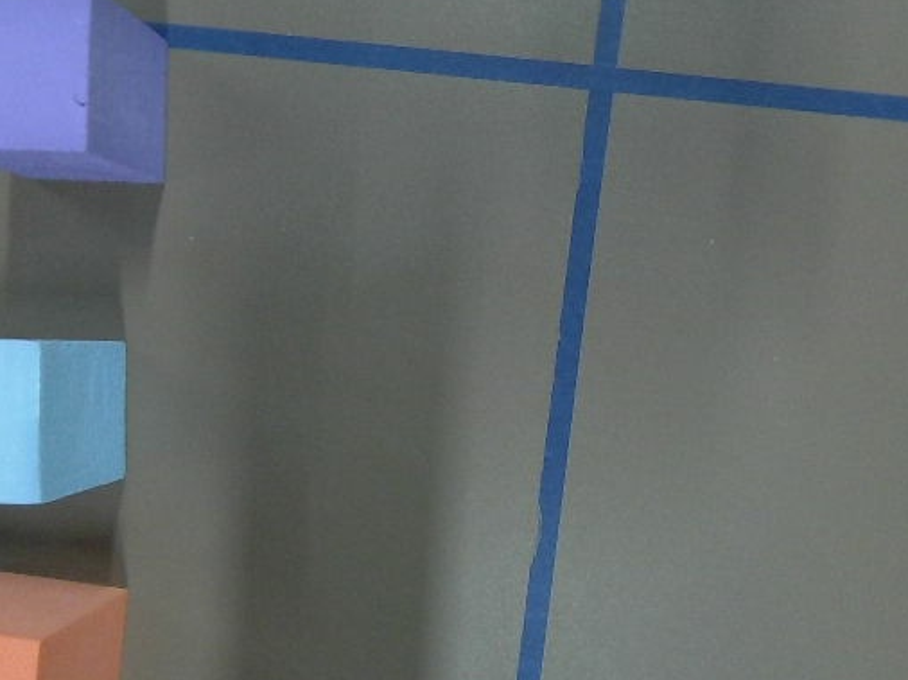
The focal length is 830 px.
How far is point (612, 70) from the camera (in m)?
0.345
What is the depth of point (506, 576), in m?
0.356
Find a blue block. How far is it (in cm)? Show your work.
Location: (31, 408)
Endpoints: (33, 341), (33, 503)
Size in pixels = 503 - 341 = 162 px
True size ≈ 5.9 cm
Distance from the camera = focal length * true size / size in pixels = 830 * 5.9 / 162 = 30.2 cm
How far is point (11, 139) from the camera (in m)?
0.295
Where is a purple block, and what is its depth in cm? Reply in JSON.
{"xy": [54, 76], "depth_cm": 29.4}
